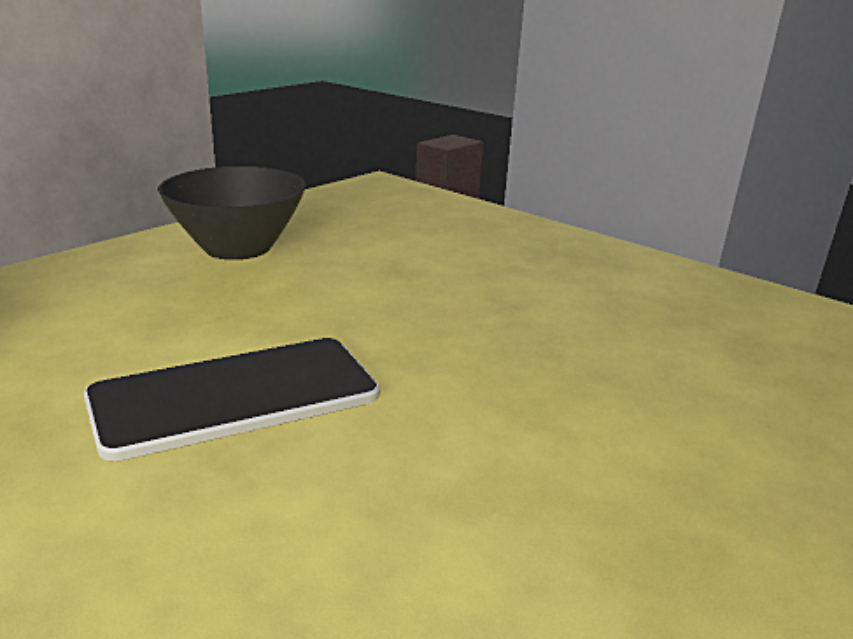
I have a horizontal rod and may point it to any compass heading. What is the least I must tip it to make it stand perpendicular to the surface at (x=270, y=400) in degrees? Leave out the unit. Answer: 90
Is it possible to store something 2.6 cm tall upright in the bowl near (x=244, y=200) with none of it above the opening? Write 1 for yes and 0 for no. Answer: 1
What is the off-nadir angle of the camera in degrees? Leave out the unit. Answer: 64
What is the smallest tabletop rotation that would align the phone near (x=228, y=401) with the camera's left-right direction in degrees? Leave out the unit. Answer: 28
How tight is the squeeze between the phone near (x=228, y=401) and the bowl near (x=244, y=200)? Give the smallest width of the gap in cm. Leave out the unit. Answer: 14.8
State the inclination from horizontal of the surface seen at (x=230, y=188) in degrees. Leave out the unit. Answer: 61
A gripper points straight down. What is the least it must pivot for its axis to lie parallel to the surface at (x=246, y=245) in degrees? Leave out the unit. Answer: 34
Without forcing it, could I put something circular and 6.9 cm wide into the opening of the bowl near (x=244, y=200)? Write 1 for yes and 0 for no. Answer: 1
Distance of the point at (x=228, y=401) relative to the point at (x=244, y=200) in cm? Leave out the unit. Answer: 31.0
